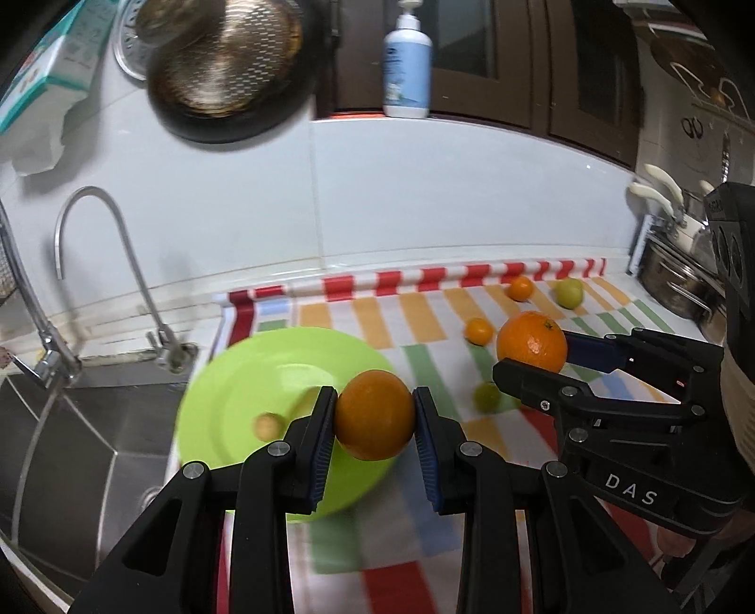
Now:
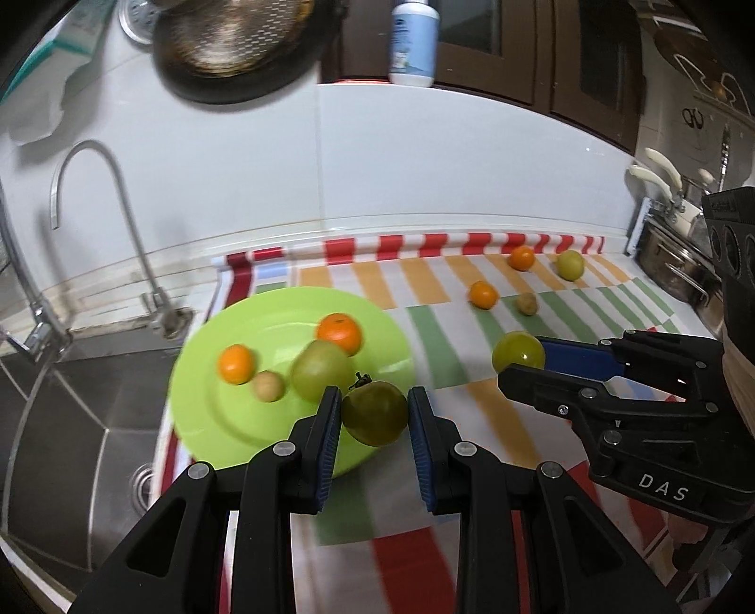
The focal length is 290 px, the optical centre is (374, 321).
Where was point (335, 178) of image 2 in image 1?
[332, 216]
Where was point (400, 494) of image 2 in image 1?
[390, 530]
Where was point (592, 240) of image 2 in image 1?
[593, 262]
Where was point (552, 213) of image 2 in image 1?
[552, 238]
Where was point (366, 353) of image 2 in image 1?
hidden
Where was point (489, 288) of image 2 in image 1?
[485, 324]
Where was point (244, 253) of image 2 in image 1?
[246, 291]
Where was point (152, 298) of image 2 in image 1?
[157, 336]
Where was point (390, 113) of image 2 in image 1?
[385, 148]
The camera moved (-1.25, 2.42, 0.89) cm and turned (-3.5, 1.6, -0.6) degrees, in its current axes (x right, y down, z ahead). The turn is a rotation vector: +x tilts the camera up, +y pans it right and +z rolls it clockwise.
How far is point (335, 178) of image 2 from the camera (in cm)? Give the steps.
Match in image 1: (332, 216)
Lens distortion: too large to triangulate
Depth by eye ≈ 34.0 cm
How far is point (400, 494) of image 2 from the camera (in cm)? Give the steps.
Match in image 1: (390, 530)
Lens distortion: too large to triangulate
Depth by eye ≈ 17.3 cm
